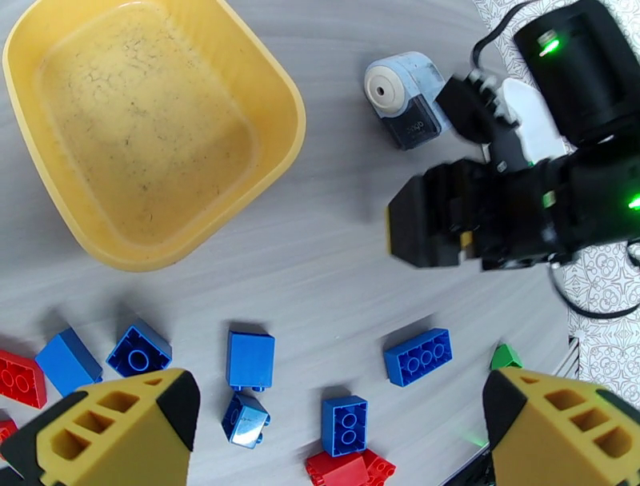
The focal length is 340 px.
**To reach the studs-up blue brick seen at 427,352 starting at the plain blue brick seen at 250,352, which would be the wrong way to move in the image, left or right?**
Left

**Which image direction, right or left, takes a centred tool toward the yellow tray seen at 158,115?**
Left

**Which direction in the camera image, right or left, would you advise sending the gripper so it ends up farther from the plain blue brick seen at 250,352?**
Right

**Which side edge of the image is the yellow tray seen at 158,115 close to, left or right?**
Left

